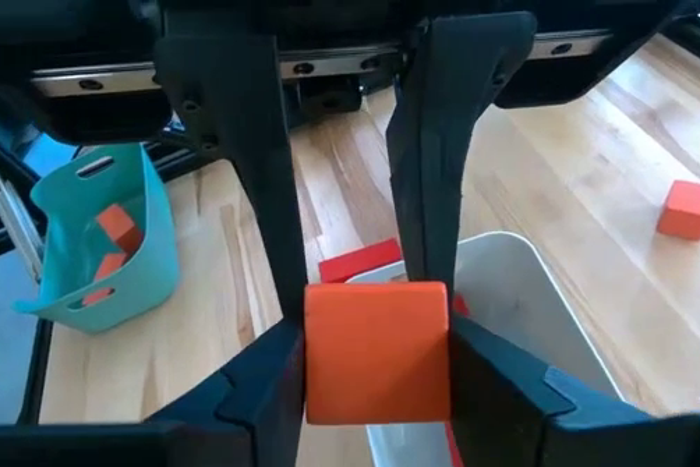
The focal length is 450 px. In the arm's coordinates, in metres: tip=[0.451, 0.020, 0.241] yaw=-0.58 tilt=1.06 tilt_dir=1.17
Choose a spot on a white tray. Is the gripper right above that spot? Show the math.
White tray: pixel (531, 265)
Going straight down, the gripper lands at: (373, 329)
Error right in the picture ≈ 0.072 m
Error up in the picture ≈ 0.125 m
Picture right, in the arm's axes = (cos(yaw), sin(yaw)) = (cos(-0.58), sin(-0.58)) = (0.836, -0.548)
Picture up, in the arm's axes = (-sin(yaw), cos(yaw)) = (0.548, 0.836)
Move = error right × picture right + error up × picture up = 0.072 × (0.836, -0.548) + 0.125 × (0.548, 0.836) = (0.129, 0.065) m
New position = tip + move = (0.451, 0.020) + (0.129, 0.065) = (0.580, 0.085) m
Distance to move = √(0.129² + 0.065²) = 0.144 m
Lined up (within 0.02 m)? 0.144 ≥ 0.02, so no
